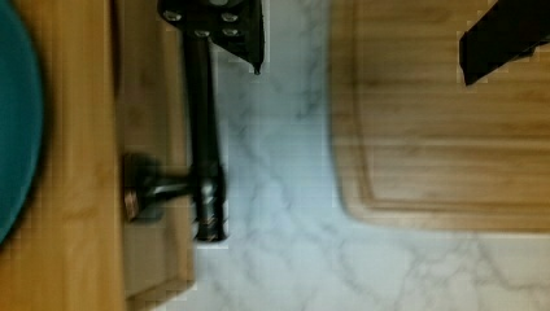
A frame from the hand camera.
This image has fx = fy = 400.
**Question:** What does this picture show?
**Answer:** It is a blurry close view of an open wooden drawer with a dark bar handle, next to a wooden board on a white marbled surface, with black gripper parts at the top edge.

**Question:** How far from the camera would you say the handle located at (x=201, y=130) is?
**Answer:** 289 mm

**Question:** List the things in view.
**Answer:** drawer, dark handle, wooden board, marbled surface, teal round object, black gripper parts

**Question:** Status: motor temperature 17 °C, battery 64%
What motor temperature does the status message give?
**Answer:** 17 °C

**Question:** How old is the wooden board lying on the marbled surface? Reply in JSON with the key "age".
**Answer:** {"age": "can't tell from the photo"}

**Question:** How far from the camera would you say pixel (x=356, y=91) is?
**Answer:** 350 mm

